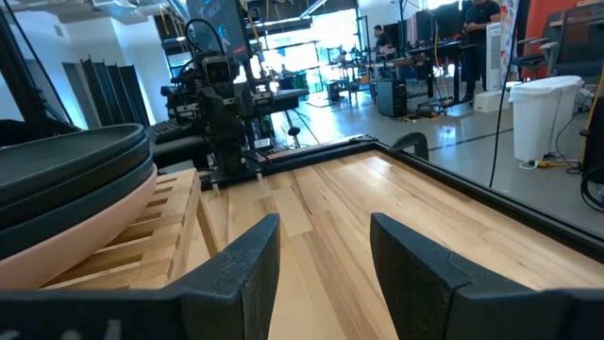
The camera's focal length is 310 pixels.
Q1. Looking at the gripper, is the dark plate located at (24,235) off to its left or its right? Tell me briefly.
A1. Left, as far as I can tell.

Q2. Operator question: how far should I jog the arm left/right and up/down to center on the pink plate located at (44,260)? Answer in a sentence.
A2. Correction is 0.117 m left and 0.023 m down.

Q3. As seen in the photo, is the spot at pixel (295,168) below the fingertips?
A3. No.

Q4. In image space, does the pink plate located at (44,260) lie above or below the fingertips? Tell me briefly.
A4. The pink plate located at (44,260) appears below the fingertips in the picture.

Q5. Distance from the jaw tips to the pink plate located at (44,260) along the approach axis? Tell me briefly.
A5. Close to 0.010 m.

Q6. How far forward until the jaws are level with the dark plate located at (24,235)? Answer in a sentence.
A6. That'd be 0.006 m.

